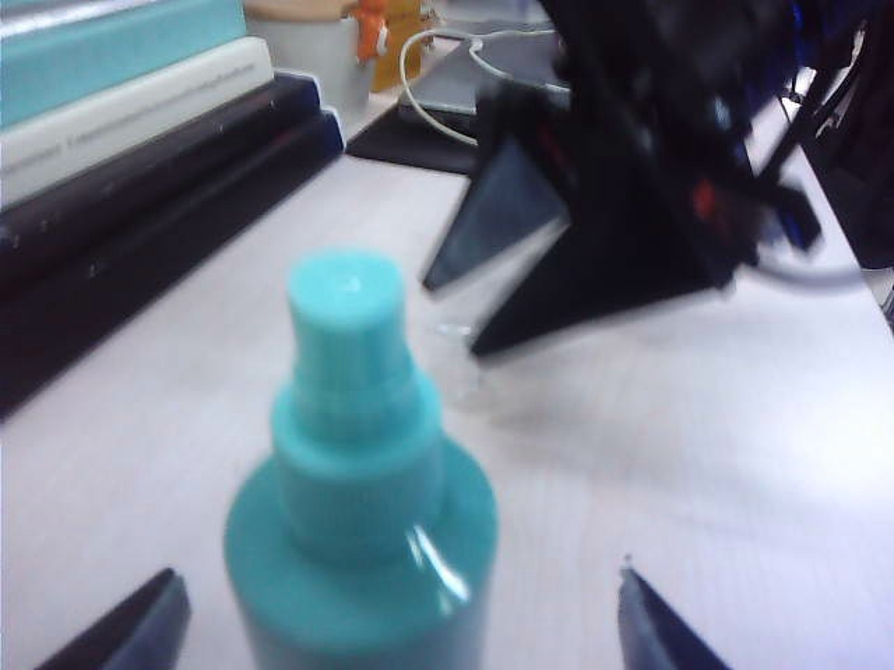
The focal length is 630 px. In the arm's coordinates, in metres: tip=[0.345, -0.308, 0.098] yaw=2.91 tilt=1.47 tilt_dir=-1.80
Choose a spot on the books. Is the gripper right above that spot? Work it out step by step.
Books: pixel (127, 140)
Where the gripper would land: (396, 590)
Error right in the image ≈ -0.147 m
Error up in the image ≈ 0.237 m
Image right, in the arm's axes = (cos(yaw), sin(yaw)) = (cos(2.91), sin(2.91)) = (-0.973, 0.230)
Image up, in the arm's axes = (-sin(yaw), cos(yaw)) = (-0.230, -0.973)
Move = error right · image right + error up · image up = -0.147 · (-0.973, 0.230) + 0.237 · (-0.230, -0.973) = (0.089, -0.264) m
Target = tip + move = (0.345, -0.308) + (0.089, -0.264) = (0.434, -0.572) m
Distance to move = √(0.089² + (-0.264)²) = 0.279 m
Lined up (within 0.02 m)? 0.279 ≥ 0.02, so no
